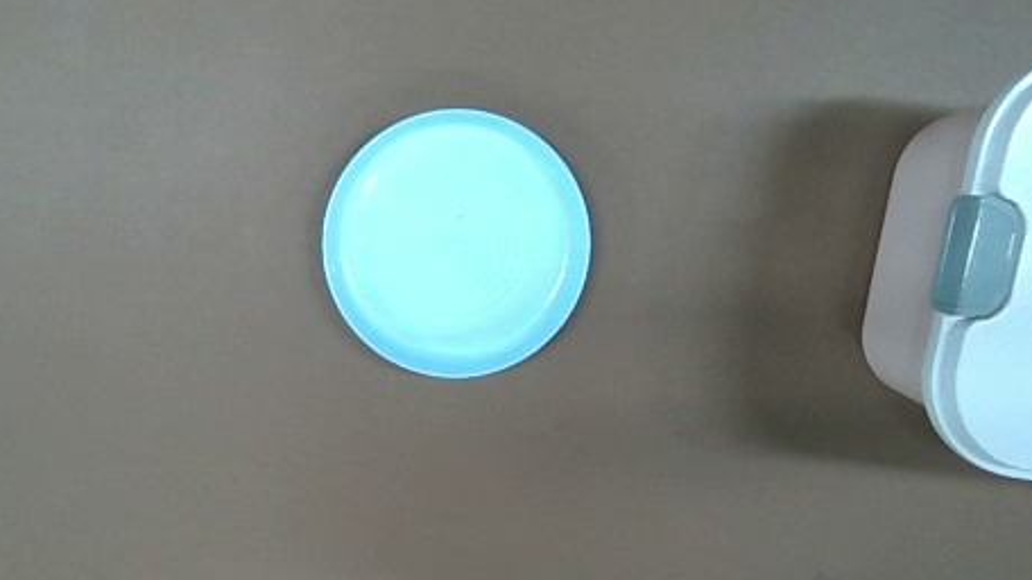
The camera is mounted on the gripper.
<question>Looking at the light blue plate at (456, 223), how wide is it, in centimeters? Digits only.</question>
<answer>18.4</answer>
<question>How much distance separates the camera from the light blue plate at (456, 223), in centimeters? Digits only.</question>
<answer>61.8</answer>
